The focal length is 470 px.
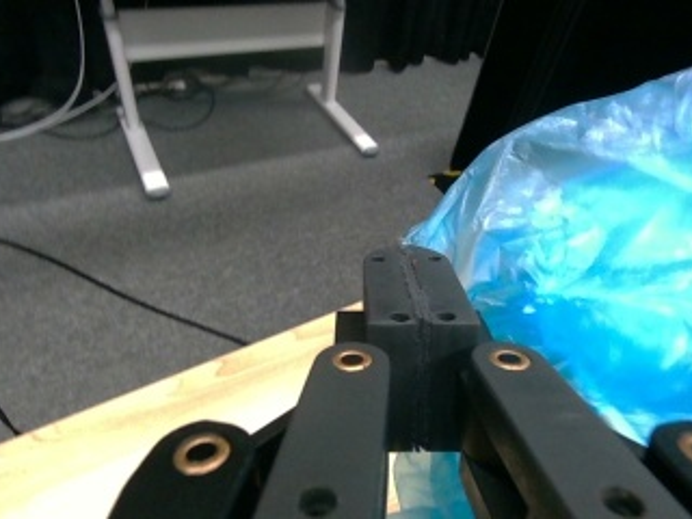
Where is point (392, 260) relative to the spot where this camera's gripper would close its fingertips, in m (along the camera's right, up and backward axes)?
(0.000, 0.008, -0.003)

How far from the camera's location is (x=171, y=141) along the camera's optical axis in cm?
161.3

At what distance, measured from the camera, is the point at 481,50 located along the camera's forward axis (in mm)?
2416

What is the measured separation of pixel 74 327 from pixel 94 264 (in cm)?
19.3

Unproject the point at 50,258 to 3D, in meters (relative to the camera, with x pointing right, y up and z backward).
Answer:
(-0.756, 0.003, -1.212)

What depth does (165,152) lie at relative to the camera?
5.157ft

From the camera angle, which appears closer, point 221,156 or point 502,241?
point 502,241

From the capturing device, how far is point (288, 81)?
2.010 metres

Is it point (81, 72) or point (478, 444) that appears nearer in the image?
point (478, 444)

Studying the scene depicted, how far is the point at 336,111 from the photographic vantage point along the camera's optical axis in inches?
72.41

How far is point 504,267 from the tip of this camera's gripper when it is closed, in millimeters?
39

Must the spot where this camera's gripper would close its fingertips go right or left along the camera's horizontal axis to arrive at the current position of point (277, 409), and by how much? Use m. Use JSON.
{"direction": "left", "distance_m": 0.066}

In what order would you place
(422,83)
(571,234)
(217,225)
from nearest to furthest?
(571,234) → (217,225) → (422,83)

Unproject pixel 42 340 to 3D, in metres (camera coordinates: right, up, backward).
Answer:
(-0.679, -0.182, -1.056)

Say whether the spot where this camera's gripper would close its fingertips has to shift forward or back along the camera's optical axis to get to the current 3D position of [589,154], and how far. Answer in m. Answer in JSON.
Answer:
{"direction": "forward", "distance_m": 0.035}

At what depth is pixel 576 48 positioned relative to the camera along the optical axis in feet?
3.992

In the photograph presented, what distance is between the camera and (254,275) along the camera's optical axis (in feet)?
4.139

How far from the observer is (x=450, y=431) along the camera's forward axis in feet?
0.273

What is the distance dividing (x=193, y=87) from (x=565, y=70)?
53.03 inches

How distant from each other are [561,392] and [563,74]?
1.427m

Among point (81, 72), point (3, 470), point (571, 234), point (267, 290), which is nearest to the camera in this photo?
point (571, 234)

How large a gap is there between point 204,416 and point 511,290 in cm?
30.1

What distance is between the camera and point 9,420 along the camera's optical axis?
93.3 centimetres

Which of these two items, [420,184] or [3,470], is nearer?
[3,470]

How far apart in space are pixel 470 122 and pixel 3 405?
1.393m

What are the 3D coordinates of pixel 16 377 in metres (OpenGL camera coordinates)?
(-0.692, -0.248, -0.991)

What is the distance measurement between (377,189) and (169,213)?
66.2cm
